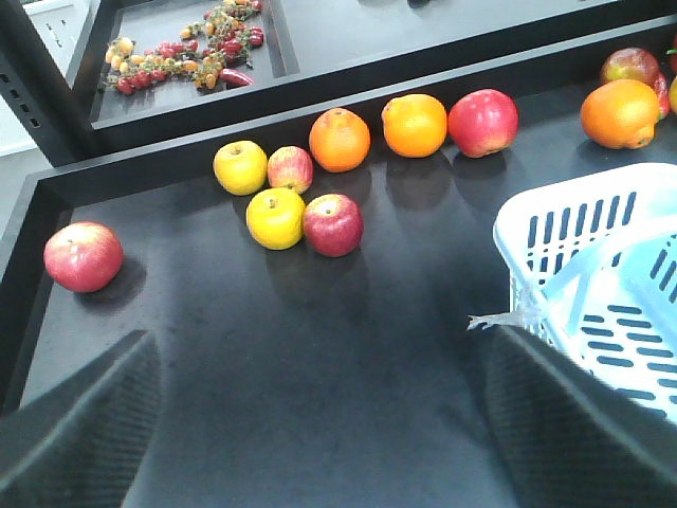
When the spot at 342,146 and the spot at 197,463 are compared by camera distance, the farther is the spot at 342,146.
The spot at 154,19 appears at a camera distance of 132 cm.
The direct distance between the spot at 242,310 and the spot at 342,146 works out to 27 cm.
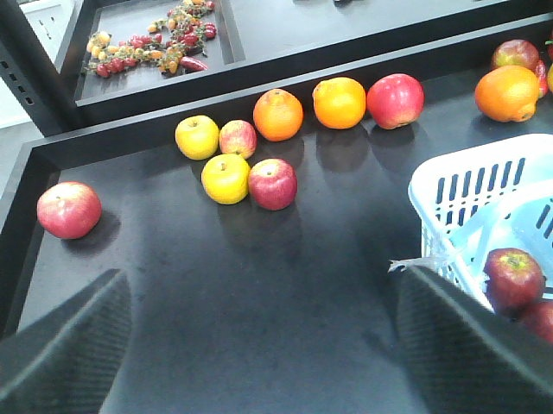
When the spot at 506,13 and the spot at 202,361 are compared by camera distance, the farther is the spot at 506,13.
The spot at 75,28 appears at a camera distance of 116 cm.
The direct distance between the spot at 271,318 and the spot at 506,13 works out to 80 cm.
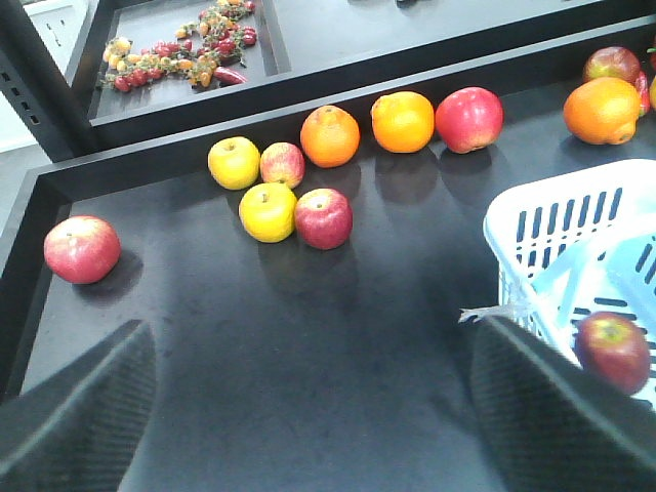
When the spot at 215,182 and the spot at 64,350 are compared by camera distance, the farther is the spot at 215,182.
The spot at 380,352 appears at a camera distance of 56 cm.
The direct distance between the spot at 380,352 and the spot at 93,52 works out to 98 cm.
